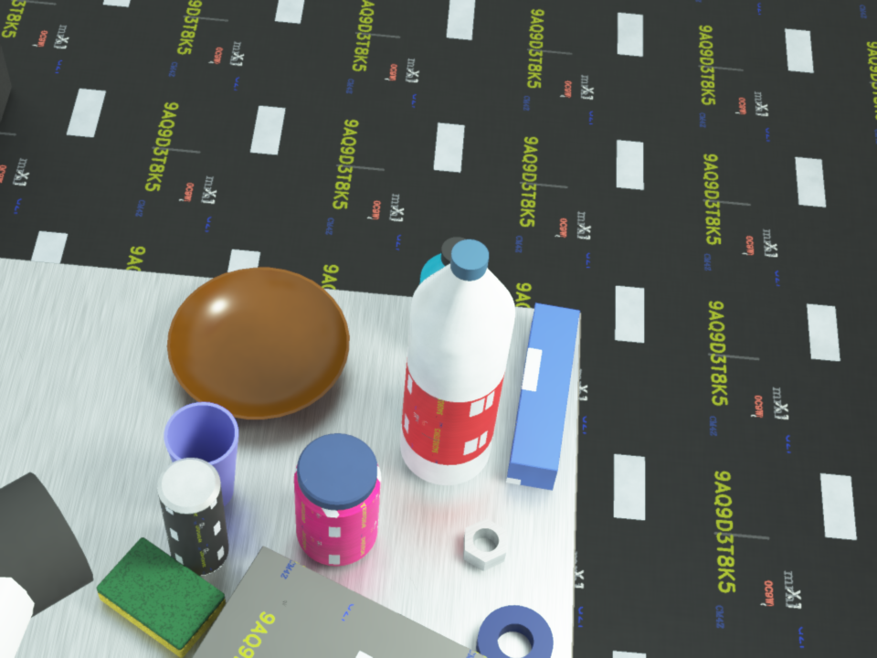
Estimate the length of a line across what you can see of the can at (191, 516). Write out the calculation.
Real size ≈ 5.1 cm
Edges: (164, 522), (223, 511)
Size in the image = sqrt((223 - 164)^2 + (522 - 511)^2) = 60 px
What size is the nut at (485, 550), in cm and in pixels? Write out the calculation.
Real size ≈ 4.7 cm
Edges: (485, 519), (485, 570)
Size in the image = 570 - 519 = 51 px
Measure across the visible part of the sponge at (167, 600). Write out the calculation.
Real size ≈ 10.1 cm
Edges: (117, 564), (207, 629)
Size in the image = sqrt((207 - 117)^2 + (629 - 564)^2) = 111 px
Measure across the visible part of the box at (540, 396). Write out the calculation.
Real size ≈ 4.6 cm
Edges: (520, 393), (567, 400)
Size in the image = sqrt((567 - 520)^2 + (400 - 393)^2) = 48 px
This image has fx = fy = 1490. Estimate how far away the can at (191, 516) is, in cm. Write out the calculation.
Distance from the camera = focal length * real size / size in the image = 1490 * 5.1 / 60 = 126.6 cm
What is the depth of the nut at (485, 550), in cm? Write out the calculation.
Distance from the camera = focal length * real size / size in the image = 1490 * 4.7 / 51 = 137.3 cm
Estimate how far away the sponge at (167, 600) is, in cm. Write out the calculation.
Distance from the camera = focal length * real size / size in the image = 1490 * 10.1 / 111 = 135.6 cm
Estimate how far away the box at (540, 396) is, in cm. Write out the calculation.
Distance from the camera = focal length * real size / size in the image = 1490 * 4.6 / 48 = 142.8 cm
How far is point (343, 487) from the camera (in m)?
1.273
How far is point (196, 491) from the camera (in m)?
1.253
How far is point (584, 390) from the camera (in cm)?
251.4
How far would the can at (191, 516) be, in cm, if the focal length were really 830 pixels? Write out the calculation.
Distance from the camera = focal length * real size / size in the image = 830 * 5.1 / 60 = 70.5 cm
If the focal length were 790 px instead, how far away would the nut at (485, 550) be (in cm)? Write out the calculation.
Distance from the camera = focal length * real size / size in the image = 790 * 4.7 / 51 = 72.8 cm
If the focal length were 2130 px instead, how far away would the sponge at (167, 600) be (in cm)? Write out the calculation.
Distance from the camera = focal length * real size / size in the image = 2130 * 10.1 / 111 = 193.8 cm
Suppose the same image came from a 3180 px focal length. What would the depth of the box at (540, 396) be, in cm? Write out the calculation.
Distance from the camera = focal length * real size / size in the image = 3180 * 4.6 / 48 = 304.7 cm
